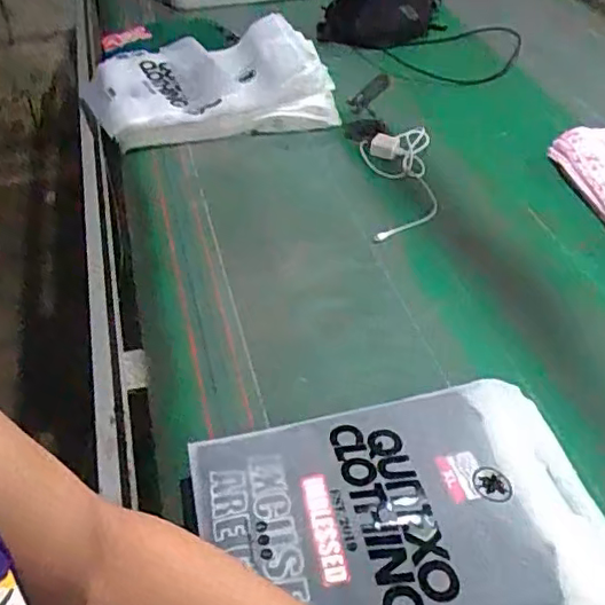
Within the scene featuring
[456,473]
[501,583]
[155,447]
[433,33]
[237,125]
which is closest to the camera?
[501,583]

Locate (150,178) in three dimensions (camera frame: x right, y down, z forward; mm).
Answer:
(-261, -214, 1125)

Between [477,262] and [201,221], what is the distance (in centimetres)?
43.1

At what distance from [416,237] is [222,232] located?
1.002 feet

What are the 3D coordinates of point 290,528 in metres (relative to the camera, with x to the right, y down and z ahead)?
(-0.011, 0.200, 0.586)

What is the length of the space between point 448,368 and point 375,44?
0.957m

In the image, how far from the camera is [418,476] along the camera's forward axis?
0.615 metres

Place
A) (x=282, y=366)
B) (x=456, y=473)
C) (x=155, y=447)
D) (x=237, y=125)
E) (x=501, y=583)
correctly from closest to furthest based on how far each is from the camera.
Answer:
(x=501, y=583)
(x=456, y=473)
(x=155, y=447)
(x=282, y=366)
(x=237, y=125)

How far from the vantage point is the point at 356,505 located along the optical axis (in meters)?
0.594

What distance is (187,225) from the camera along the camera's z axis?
103.7 cm

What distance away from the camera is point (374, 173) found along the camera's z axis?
1.129 m

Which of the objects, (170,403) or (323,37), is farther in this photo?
(323,37)

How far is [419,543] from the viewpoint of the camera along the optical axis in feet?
1.877

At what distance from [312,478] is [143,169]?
0.737 meters

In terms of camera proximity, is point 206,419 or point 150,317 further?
point 150,317

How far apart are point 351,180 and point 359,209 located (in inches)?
3.45

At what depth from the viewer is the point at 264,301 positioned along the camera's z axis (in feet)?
3.036

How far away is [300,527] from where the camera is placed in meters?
0.588

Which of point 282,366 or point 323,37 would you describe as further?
point 323,37

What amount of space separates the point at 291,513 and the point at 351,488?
0.194ft

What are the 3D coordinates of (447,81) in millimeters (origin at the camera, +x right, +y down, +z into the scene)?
(302, -460, 1371)

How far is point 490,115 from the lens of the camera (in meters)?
1.296

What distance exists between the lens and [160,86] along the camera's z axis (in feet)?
4.373
